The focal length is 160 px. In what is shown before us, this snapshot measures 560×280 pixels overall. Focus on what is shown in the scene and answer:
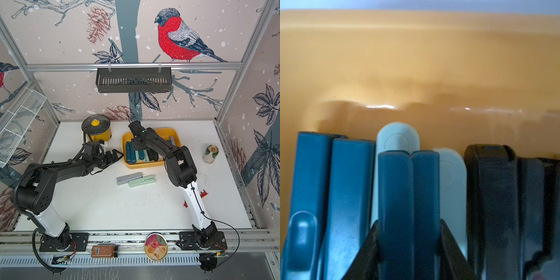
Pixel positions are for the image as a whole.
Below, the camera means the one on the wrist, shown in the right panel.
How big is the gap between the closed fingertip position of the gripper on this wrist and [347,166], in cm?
5.3

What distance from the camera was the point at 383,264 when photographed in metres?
0.07

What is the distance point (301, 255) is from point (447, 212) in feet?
0.31

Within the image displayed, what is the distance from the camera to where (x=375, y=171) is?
105 millimetres

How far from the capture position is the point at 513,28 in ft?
0.21

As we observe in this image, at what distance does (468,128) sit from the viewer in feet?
0.43

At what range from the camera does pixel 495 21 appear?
0.208ft

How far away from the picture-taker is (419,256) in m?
0.07

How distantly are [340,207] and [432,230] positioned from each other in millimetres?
61

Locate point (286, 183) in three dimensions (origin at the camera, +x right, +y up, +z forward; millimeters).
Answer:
(-95, -29, 105)

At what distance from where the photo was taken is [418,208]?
74 mm

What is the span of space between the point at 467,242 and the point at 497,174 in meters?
0.05

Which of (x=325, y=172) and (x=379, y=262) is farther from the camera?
(x=325, y=172)

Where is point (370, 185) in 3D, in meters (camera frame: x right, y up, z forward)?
(-0.033, -0.028, 0.101)

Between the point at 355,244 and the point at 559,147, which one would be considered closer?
the point at 355,244

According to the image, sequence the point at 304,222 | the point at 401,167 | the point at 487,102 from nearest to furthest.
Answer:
the point at 401,167, the point at 304,222, the point at 487,102

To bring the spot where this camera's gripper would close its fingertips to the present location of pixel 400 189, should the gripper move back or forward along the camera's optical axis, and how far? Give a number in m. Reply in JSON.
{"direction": "back", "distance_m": 0.026}

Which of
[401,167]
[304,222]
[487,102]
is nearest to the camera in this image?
[401,167]

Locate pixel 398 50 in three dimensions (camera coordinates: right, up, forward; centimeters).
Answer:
(-1.1, 4.2, 7.7)

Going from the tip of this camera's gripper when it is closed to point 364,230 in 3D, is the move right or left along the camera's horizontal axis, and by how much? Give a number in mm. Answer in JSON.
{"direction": "left", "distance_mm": 29}

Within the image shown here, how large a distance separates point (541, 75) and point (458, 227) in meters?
0.09

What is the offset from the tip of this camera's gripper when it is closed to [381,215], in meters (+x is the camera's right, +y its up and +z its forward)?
(-0.011, 0.018, -0.026)

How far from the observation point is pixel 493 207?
0.10m

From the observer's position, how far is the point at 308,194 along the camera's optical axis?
9.6 cm

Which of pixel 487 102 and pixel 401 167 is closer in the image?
pixel 401 167

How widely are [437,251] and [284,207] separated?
0.355 ft
